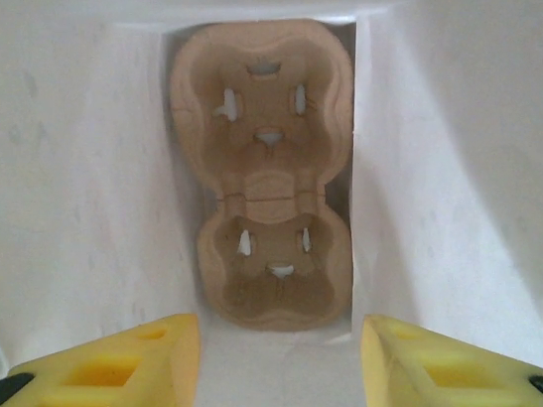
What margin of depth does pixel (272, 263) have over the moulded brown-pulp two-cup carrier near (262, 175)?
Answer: Pixel (272, 263) sits 73 mm further back.
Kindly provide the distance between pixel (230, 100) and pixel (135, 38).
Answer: They're about 97 mm apart.
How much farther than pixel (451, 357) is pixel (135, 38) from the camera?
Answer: Around 105 mm deeper.
